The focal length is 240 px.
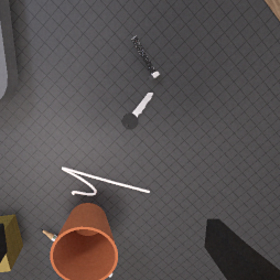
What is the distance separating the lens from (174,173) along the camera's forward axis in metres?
0.33

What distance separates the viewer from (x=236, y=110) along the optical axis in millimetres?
325

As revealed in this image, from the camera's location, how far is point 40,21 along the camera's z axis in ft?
0.87

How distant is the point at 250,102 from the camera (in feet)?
1.07

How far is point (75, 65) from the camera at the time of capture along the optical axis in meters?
0.28
